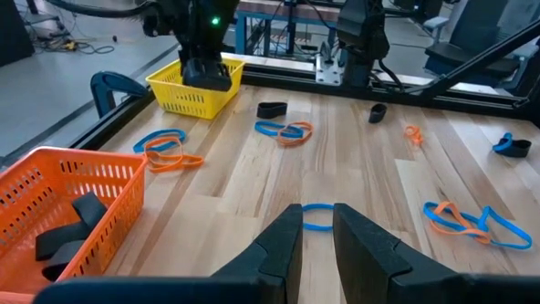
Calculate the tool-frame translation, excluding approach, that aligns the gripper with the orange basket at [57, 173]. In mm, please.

254 millimetres to the left and 54 millimetres down

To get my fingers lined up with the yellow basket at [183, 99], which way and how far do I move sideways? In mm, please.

183 millimetres to the left

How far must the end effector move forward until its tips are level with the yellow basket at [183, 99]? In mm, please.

371 millimetres

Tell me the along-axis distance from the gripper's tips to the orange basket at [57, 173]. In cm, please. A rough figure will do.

18 centimetres

